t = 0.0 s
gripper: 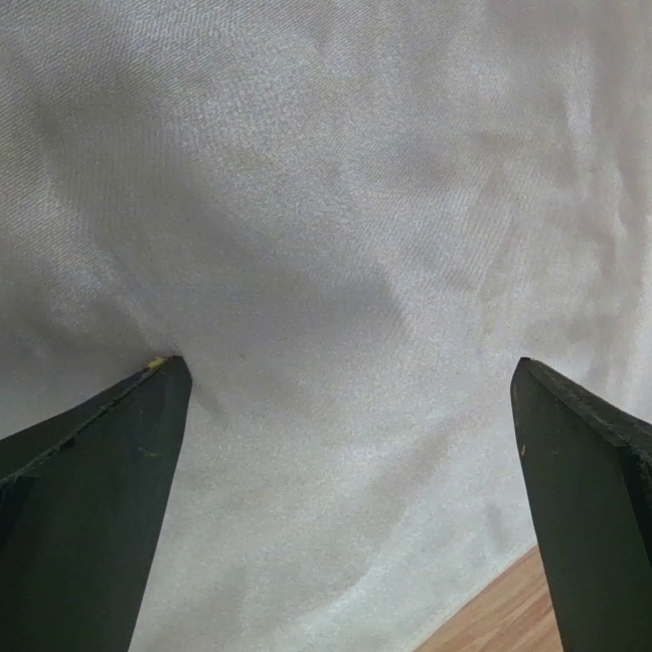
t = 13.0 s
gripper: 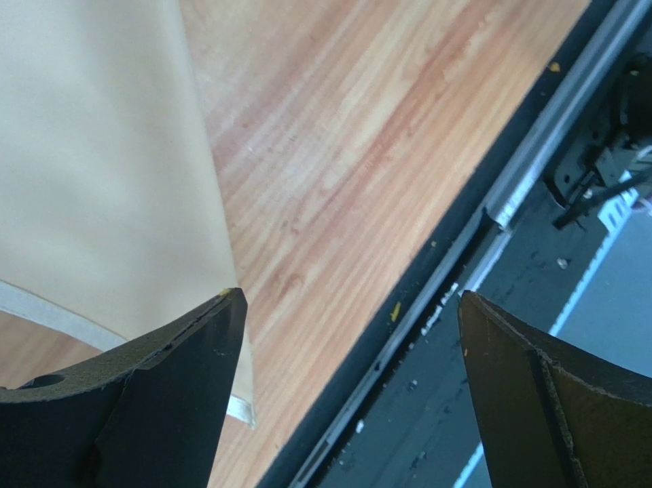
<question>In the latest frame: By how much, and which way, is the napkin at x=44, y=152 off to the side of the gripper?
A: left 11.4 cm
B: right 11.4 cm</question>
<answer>A</answer>
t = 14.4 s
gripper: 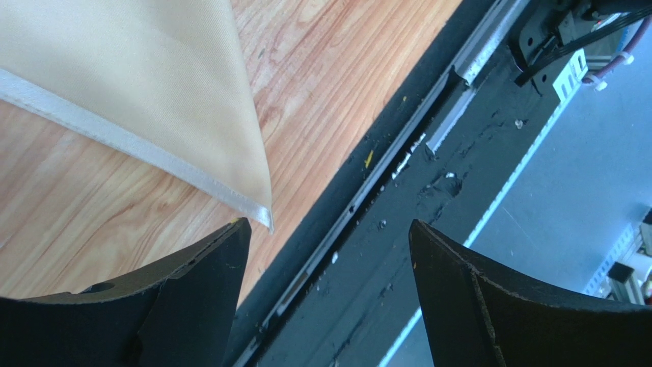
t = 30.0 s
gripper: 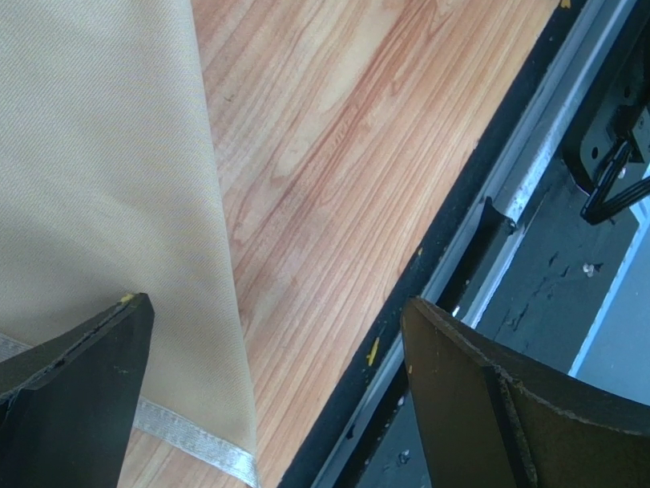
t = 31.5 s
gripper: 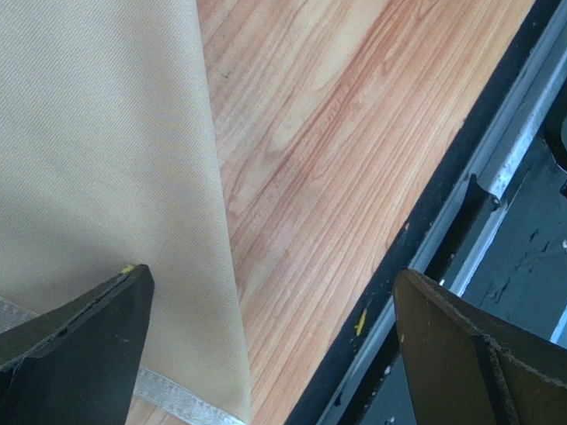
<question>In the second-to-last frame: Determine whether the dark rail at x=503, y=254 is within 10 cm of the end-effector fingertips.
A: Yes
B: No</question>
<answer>B</answer>
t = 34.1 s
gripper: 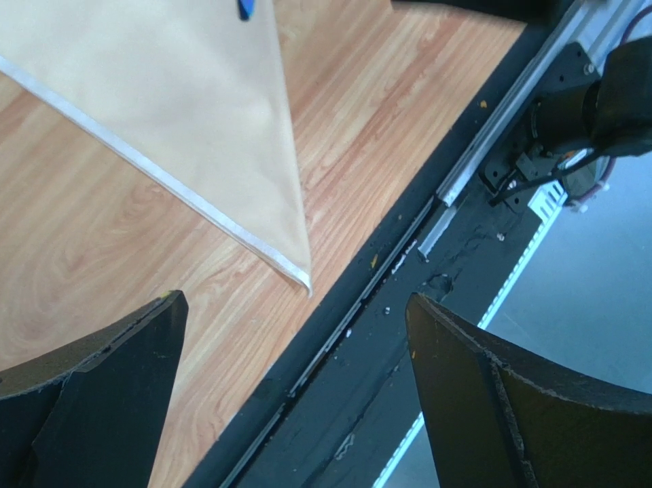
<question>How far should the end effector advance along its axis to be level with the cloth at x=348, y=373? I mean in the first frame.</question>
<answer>1.7 cm</answer>
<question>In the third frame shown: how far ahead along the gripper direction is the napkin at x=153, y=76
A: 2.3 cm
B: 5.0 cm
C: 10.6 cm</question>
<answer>B</answer>
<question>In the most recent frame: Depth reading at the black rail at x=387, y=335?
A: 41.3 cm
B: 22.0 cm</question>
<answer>A</answer>
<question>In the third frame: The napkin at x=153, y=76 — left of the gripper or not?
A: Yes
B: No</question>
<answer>A</answer>
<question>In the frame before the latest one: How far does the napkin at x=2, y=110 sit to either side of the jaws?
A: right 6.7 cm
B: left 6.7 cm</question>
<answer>B</answer>
